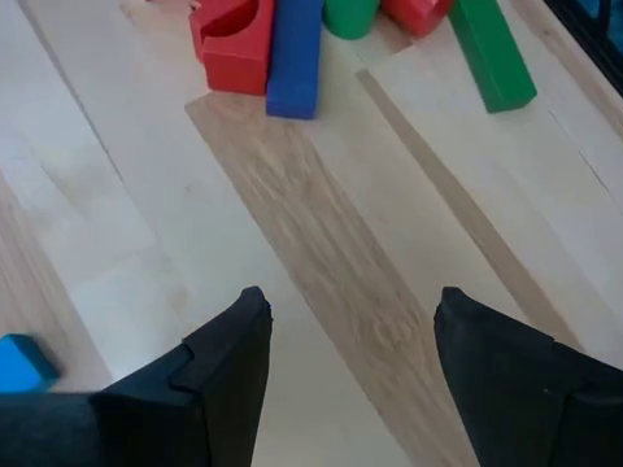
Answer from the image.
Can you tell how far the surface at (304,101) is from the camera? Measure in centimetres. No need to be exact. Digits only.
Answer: 21
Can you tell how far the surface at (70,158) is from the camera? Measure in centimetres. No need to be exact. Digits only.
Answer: 20
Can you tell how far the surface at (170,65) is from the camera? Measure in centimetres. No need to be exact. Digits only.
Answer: 22
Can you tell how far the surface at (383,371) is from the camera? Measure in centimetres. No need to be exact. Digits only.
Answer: 19
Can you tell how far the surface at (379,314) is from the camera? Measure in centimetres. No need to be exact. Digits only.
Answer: 20
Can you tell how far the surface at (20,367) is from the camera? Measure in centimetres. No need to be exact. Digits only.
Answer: 16
